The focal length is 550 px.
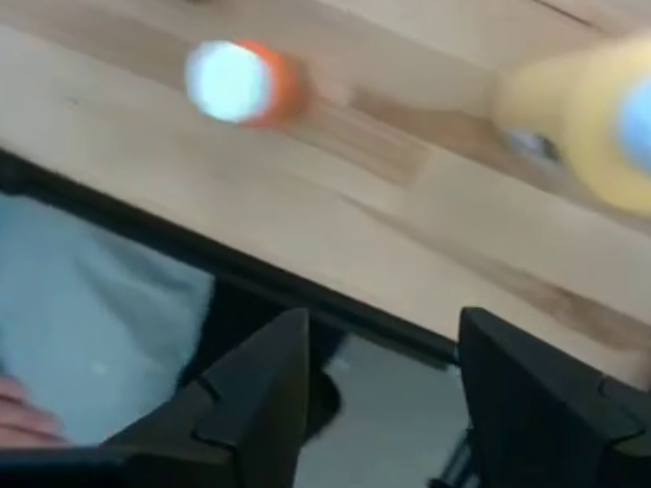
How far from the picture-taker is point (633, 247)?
288mm

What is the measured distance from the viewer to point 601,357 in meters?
0.31

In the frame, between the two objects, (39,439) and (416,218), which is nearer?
(416,218)

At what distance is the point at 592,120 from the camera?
14.8cm

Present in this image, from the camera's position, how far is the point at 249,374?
0.249 ft

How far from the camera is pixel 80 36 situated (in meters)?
0.30

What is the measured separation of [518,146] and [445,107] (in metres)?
0.04

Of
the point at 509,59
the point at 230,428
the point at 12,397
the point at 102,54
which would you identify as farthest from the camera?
the point at 12,397

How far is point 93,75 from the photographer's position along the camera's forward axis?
30.1 centimetres

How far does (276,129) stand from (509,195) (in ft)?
0.42

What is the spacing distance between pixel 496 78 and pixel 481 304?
0.12 meters

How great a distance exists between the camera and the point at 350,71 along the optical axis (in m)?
0.28

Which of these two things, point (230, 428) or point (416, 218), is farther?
point (416, 218)

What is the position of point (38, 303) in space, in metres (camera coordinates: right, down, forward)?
(-0.217, 0.045, 0.421)

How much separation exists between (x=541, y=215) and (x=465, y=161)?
0.05 metres

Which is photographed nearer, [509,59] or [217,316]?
[509,59]

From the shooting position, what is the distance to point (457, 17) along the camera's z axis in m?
0.27

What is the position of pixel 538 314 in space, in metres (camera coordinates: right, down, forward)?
(0.120, 0.040, 0.305)

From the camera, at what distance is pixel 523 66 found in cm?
27.0

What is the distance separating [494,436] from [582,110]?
0.333 feet

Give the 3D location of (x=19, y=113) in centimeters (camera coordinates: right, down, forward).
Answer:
(-17.1, -7.3, 31.2)

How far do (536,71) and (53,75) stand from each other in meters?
0.25

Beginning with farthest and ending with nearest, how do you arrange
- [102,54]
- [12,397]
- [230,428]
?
[12,397]
[102,54]
[230,428]
